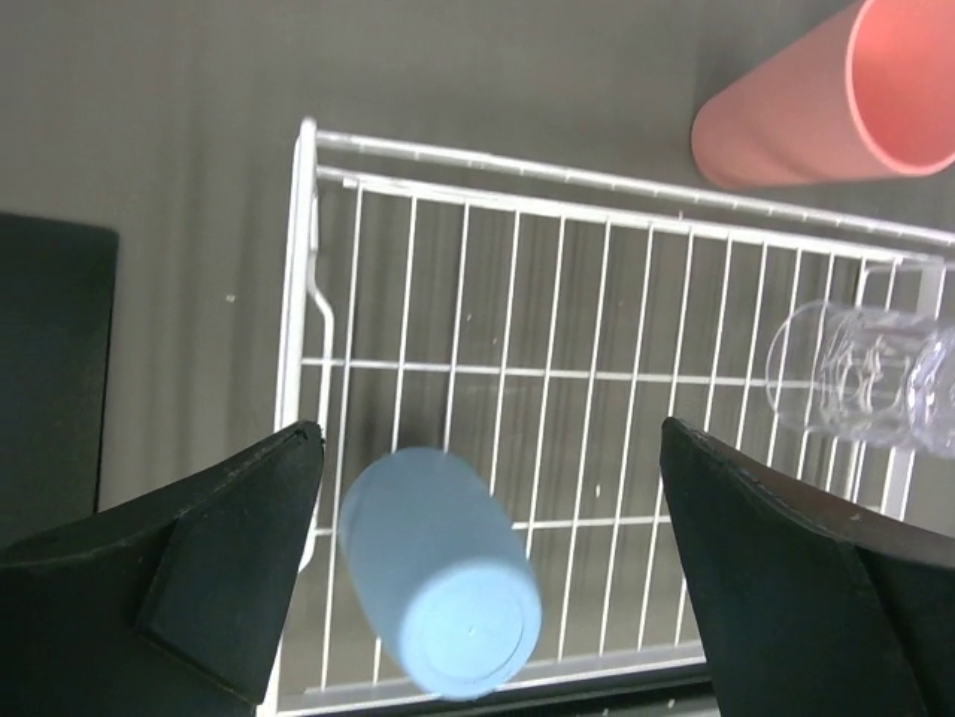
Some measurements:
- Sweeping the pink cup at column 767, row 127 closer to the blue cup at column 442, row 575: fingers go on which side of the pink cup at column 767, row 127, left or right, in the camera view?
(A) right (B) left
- A
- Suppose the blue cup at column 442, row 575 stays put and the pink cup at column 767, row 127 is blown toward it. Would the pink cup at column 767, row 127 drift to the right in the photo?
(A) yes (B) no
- B
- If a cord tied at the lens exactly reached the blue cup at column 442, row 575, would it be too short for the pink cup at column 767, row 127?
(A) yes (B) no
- A
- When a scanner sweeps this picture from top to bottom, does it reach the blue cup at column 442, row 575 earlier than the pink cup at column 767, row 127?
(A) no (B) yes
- A
